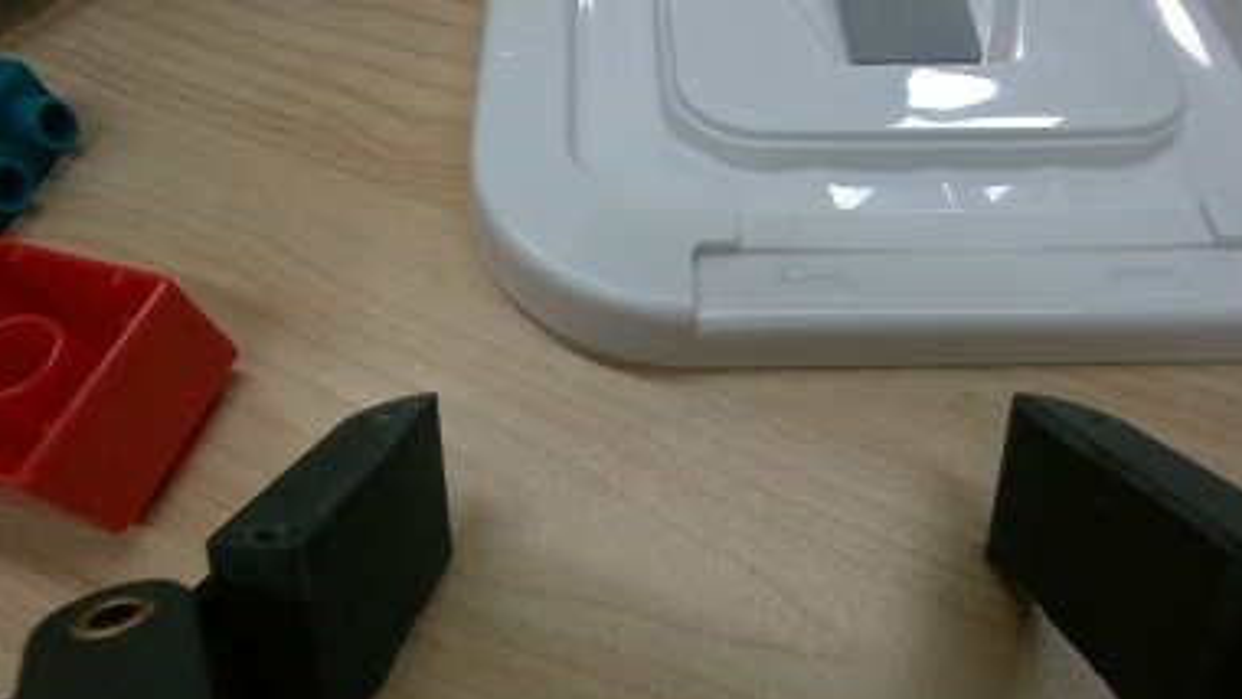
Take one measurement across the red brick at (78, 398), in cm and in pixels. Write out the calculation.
Actual span ≈ 3.2 cm
Edges: (53, 503), (112, 265)
Apparent span = √((112 - 53)² + (503 - 265)²) = 245 px
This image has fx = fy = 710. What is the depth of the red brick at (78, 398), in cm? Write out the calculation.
Depth = focal length · actual span / apparent span = 710 · 3.2 / 245 = 9.3 cm
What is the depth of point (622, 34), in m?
0.145
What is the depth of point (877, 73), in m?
0.134
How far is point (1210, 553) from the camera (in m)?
0.060
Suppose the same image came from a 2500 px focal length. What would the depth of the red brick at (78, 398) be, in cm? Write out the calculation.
Depth = focal length · actual span / apparent span = 2500 · 3.2 / 245 = 32.7 cm
